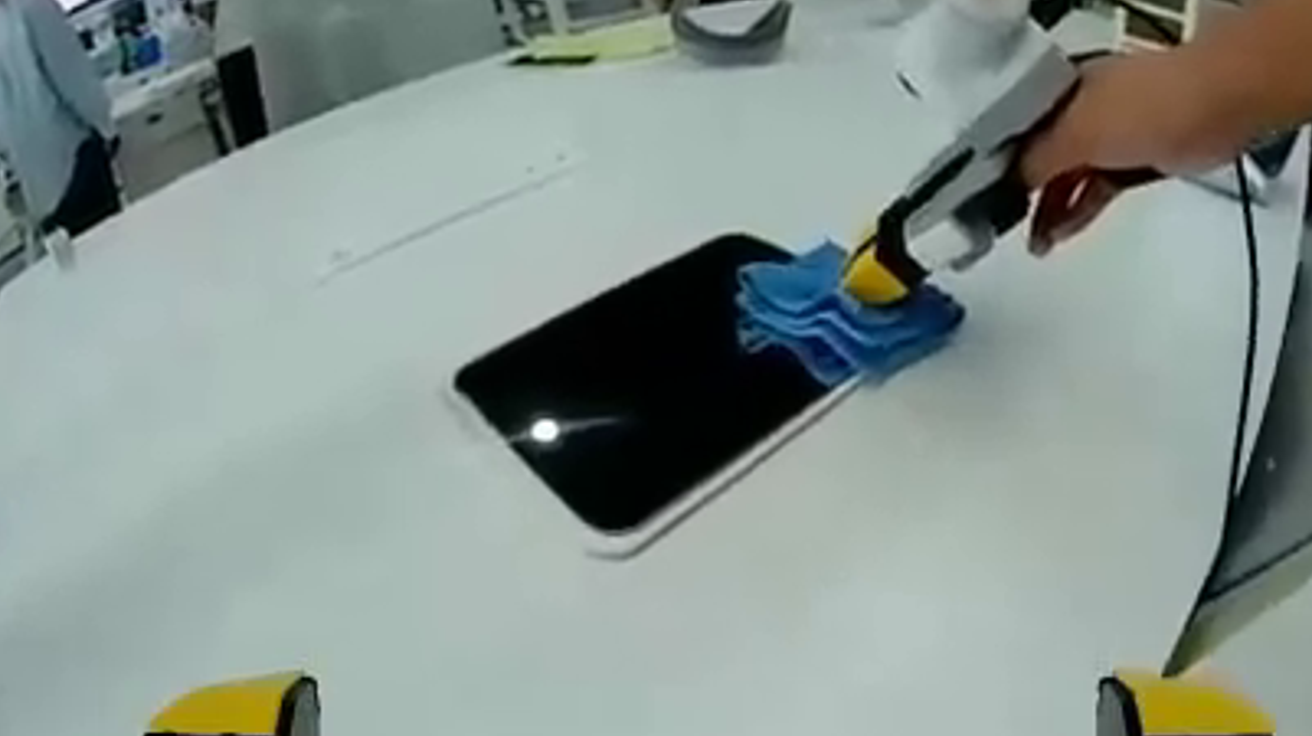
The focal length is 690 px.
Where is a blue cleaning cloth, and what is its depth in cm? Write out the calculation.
Location: (796, 309)
Edges: (742, 275), (924, 356)
Apparent size = √((924 - 742)² + (356 - 275)²) = 199 px
True size ≈ 11.6 cm
Distance from the camera = focal length × true size / apparent size = 690 × 11.6 / 199 = 40.2 cm
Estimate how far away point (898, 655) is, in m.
0.24
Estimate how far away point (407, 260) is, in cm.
51.2
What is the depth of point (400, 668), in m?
0.25
